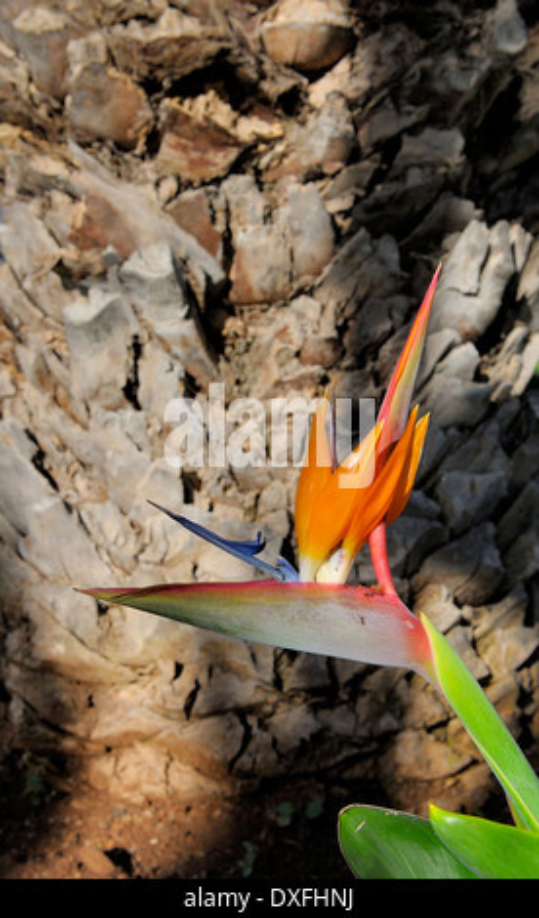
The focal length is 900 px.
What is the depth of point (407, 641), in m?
0.45
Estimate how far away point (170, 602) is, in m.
0.43
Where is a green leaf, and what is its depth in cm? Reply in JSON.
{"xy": [395, 846], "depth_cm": 46.3}
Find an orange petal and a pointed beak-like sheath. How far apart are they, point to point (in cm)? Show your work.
Orange petal: at (407, 374), depth ≈ 45.9 cm
Pointed beak-like sheath: at (291, 616), depth ≈ 44.0 cm
Offset in the image plane ≈ 13.4 cm
Depth offset = 45.9 - 44.0 = 1.9 cm
Straight-line distance = sqrt(offset in the image plane^2 + depth offset^2) = sqrt(13.4^2 + 1.9^2) = 13.5 cm
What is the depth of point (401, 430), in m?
0.47
